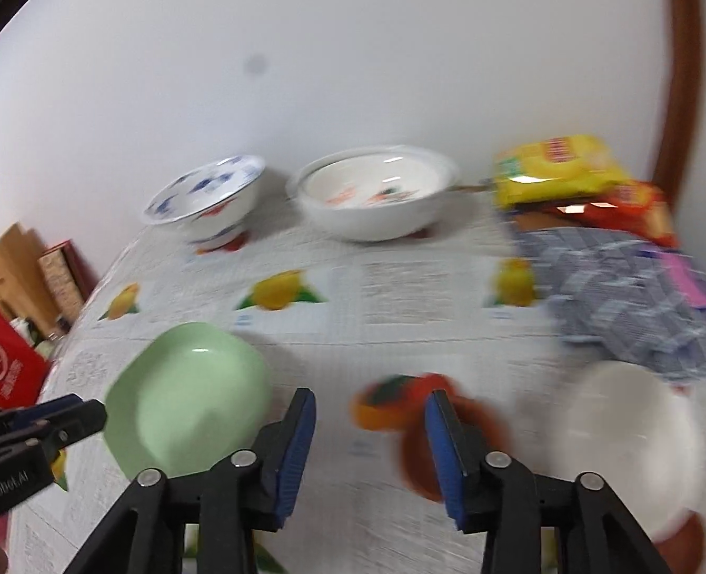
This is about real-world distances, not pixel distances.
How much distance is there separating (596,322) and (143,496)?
0.935 ft

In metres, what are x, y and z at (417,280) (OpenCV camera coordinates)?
(0.065, -0.006, 0.321)

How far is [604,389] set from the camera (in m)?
0.159

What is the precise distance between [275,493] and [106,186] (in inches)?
27.29

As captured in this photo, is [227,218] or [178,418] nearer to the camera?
[178,418]

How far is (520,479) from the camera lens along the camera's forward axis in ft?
0.201

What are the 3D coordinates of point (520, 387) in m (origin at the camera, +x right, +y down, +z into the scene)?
(0.131, 0.077, 0.221)

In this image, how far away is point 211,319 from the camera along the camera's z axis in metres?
0.314

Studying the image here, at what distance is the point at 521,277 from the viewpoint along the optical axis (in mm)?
304

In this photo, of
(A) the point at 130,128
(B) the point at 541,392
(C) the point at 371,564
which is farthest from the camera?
(A) the point at 130,128

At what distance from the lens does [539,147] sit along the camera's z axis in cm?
35.8

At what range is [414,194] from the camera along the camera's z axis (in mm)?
423

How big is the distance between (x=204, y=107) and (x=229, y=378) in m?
0.417

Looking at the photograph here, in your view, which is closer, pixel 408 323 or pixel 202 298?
pixel 408 323

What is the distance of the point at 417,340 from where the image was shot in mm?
269

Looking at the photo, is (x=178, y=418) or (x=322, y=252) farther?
(x=322, y=252)

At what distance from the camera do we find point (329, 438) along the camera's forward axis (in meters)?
0.214

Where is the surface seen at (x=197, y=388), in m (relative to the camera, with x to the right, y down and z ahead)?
(-0.132, 0.082, 0.241)

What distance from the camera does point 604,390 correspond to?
160 millimetres

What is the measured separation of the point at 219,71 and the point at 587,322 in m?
0.550

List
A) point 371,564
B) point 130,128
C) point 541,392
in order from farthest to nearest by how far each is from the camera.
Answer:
point 130,128, point 541,392, point 371,564

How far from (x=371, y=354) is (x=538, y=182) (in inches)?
11.60

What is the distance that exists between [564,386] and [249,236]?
0.410 meters
